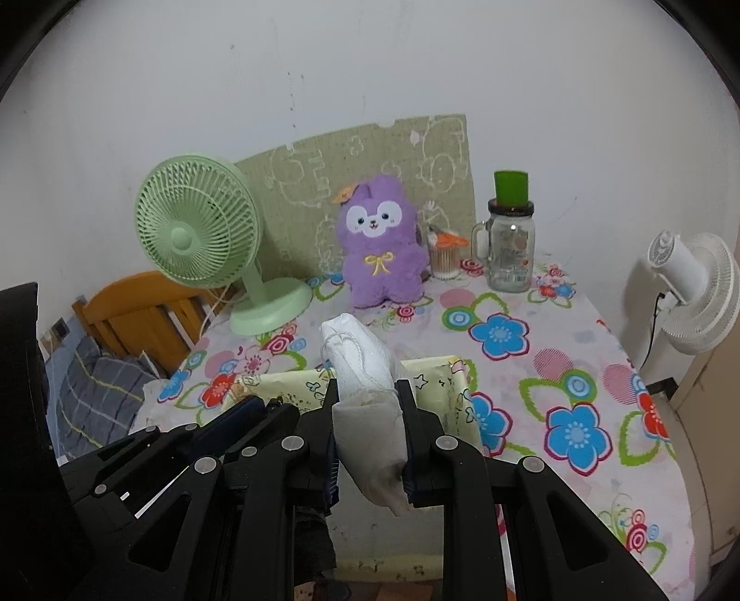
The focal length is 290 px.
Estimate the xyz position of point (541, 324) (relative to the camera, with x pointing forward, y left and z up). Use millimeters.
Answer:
(341, -240, -11)

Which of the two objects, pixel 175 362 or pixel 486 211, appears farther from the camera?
pixel 175 362

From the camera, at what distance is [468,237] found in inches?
20.27

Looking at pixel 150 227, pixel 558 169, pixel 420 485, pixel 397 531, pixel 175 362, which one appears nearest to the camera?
pixel 420 485

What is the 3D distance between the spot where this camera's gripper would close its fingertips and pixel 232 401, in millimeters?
150

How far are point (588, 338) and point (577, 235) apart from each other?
305mm

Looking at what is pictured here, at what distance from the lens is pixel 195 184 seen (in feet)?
0.932

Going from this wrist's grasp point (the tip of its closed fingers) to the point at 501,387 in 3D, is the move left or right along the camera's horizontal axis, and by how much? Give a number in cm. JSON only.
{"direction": "right", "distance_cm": 14.5}

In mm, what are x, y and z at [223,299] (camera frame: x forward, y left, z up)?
(613, 342, 40)

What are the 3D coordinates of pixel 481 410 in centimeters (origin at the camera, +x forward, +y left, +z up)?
(26.5, -11.6, -9.6)

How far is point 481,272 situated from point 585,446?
350mm

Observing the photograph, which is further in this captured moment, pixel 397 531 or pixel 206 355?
pixel 206 355

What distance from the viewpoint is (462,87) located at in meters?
0.348

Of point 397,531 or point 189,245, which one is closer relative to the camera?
point 397,531

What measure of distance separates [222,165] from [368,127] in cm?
26.3

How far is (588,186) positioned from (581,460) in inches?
20.36

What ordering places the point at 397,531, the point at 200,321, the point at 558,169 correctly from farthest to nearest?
1. the point at 200,321
2. the point at 558,169
3. the point at 397,531

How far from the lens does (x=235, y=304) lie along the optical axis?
53.3 centimetres

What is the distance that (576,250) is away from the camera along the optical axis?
0.487m

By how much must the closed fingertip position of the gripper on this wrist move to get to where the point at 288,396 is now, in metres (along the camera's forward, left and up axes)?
(0.112, 0.072, -0.035)

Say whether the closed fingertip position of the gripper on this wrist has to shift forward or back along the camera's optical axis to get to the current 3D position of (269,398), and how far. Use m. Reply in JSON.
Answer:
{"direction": "forward", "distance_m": 0.115}

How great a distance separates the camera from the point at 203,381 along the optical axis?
39.2 cm

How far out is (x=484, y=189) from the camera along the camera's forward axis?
0.456 m

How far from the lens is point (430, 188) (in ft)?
1.546

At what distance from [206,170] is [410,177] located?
0.340m

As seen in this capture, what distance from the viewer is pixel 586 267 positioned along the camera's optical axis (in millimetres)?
503

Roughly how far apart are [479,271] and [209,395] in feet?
1.616
